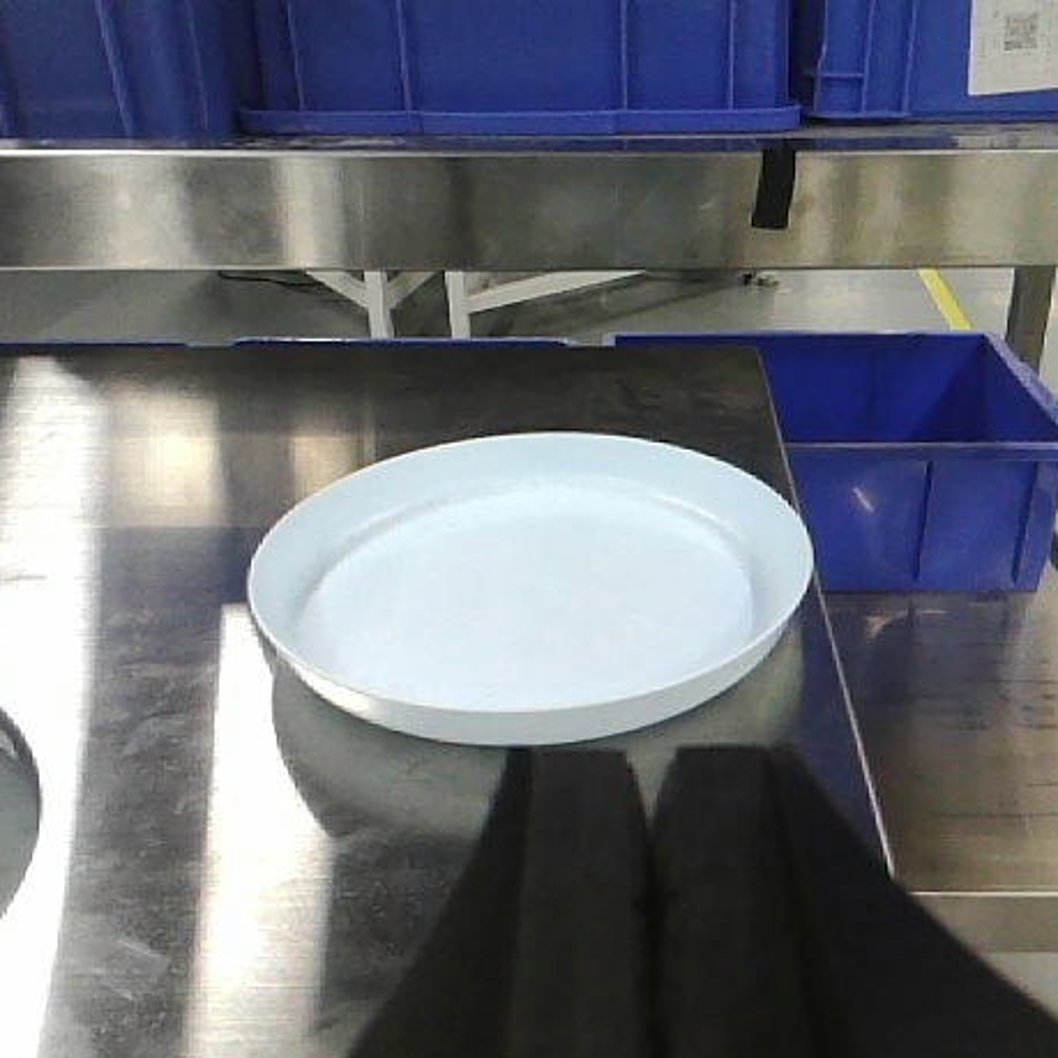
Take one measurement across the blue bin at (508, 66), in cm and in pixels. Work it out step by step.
Physical size ≈ 34.3 cm
Endpoints: (261, 66), (787, 66)
Apparent size = 787 - 261 = 526 px
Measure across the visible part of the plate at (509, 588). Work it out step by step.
Physical size ≈ 17.8 cm
Endpoints: (250, 588), (805, 588)
Apparent size = 805 - 250 = 555 px
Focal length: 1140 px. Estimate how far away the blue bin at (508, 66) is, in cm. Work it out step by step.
Depth = focal length · physical size / apparent size = 1140 · 34.3 / 526 = 74.3 cm
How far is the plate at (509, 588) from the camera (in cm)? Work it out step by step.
Depth = focal length · physical size / apparent size = 1140 · 17.8 / 555 = 36.6 cm
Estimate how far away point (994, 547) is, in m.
1.125
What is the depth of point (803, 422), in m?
1.160
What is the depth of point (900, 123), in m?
0.778
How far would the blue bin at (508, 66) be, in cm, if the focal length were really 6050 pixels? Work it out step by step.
Depth = focal length · physical size / apparent size = 6050 · 34.3 / 526 = 394.5 cm
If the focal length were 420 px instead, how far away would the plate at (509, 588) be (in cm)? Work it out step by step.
Depth = focal length · physical size / apparent size = 420 · 17.8 / 555 = 13.5 cm
